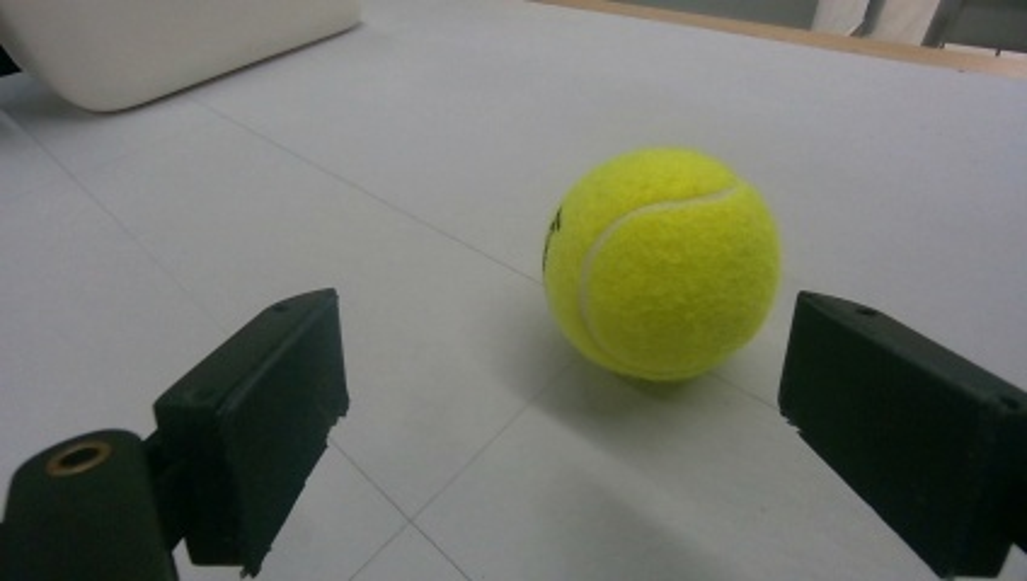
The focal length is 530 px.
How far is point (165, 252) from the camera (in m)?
0.236
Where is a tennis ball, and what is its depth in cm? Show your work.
Position in the image: (662, 260)
Endpoints: (543, 263), (778, 263)
Apparent span = 778 - 543 = 235 px
Actual span: about 6.1 cm
Distance from the camera = focal length * actual span / apparent span = 530 * 6.1 / 235 = 13.8 cm
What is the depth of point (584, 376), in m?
0.169
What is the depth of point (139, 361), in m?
0.188
